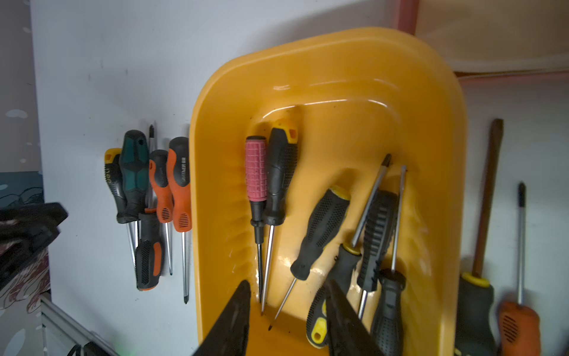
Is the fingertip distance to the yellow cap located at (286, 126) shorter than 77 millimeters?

no

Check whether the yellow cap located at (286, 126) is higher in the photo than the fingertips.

yes

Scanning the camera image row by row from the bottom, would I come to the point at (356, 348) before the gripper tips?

yes

